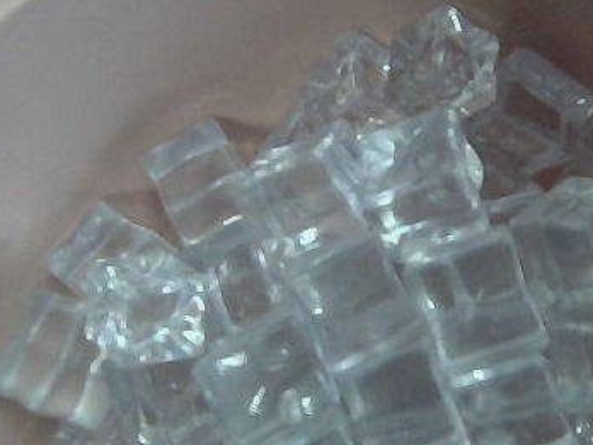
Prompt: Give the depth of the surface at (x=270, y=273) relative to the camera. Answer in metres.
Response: 0.165

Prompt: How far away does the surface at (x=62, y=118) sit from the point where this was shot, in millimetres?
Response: 159

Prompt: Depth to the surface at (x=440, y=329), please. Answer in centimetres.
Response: 15.9

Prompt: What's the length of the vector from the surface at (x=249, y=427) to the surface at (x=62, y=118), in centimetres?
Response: 7.3

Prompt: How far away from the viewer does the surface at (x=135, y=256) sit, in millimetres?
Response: 170

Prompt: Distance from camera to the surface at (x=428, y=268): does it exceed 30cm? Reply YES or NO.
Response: NO.

